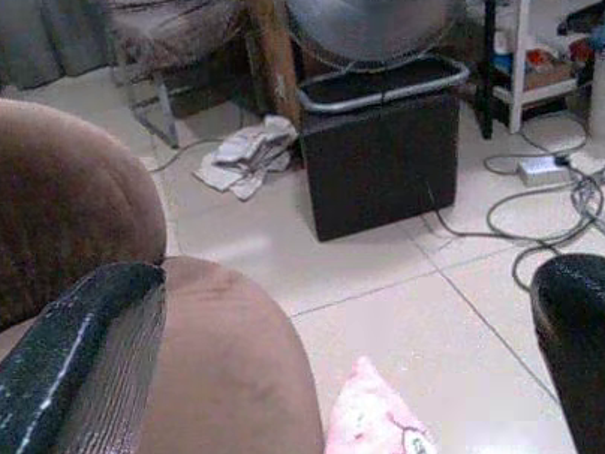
Please tell me the depth of the spot at pixel (39, 411) as seen from the camera. Tell me briefly.
Approximately 6 cm.
Could you estimate how far the spot at pixel (544, 167) is from the camera? Answer in a sentence.
It's 154 cm away.
depth of the spot at pixel (508, 265)
Tell me briefly.
Maybe 131 cm.
Please tell me the depth of the spot at pixel (517, 21) as seen from the camera. Answer in a sentence.
It's roughly 161 cm from the lens.
Judging from the image, how far is the spot at pixel (517, 21) from the spot at pixel (444, 219)? Tell me briefly.
Somewhere around 58 cm.
Compare the depth of the spot at pixel (444, 219) and the spot at pixel (141, 225); which is closer to the camera? Answer in a sentence.
That would be the spot at pixel (141, 225).
Estimate depth: the spot at pixel (140, 247). Tell me briefly.
Roughly 86 cm.
